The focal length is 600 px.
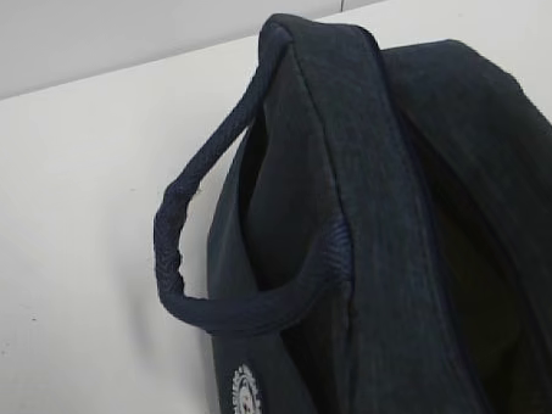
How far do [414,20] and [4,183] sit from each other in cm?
43.3

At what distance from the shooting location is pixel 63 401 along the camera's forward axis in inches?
14.16

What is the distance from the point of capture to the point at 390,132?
0.692 ft

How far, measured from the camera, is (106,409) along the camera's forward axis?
0.358 metres

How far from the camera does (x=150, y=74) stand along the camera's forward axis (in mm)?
562

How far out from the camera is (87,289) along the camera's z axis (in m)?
0.411

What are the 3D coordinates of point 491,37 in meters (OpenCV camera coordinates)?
(0.221, -0.174, 0.607)

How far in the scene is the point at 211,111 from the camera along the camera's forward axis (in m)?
0.524

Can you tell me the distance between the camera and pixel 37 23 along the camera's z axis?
504mm

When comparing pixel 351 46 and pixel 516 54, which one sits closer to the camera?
pixel 351 46

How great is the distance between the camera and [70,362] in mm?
377

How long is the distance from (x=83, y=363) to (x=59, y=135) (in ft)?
0.702

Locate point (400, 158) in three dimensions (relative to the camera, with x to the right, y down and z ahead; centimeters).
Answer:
(4.3, -1.7, 20.5)

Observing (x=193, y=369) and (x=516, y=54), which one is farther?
(x=516, y=54)

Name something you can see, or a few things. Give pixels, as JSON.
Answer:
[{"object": "bag", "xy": [405, 267]}]

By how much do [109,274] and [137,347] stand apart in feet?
0.200

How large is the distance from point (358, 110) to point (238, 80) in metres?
0.355
